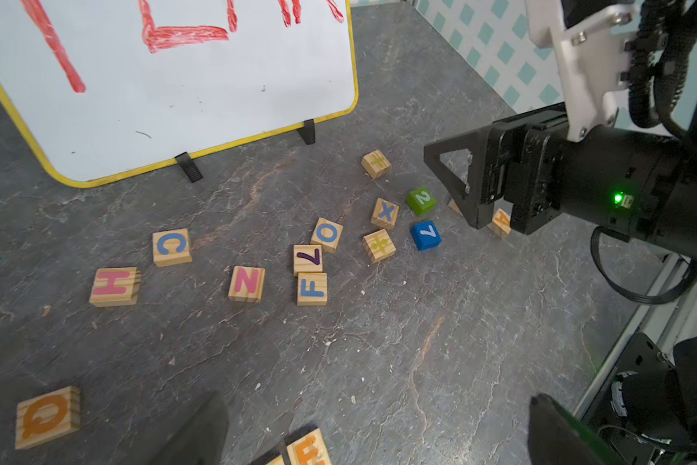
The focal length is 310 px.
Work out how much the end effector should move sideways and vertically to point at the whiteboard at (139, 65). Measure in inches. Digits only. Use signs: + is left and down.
(+8.6, -3.5)
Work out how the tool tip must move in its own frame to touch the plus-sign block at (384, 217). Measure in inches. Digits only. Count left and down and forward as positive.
(-0.5, +2.7, +11.7)
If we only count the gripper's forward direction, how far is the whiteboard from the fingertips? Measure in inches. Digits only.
10.5
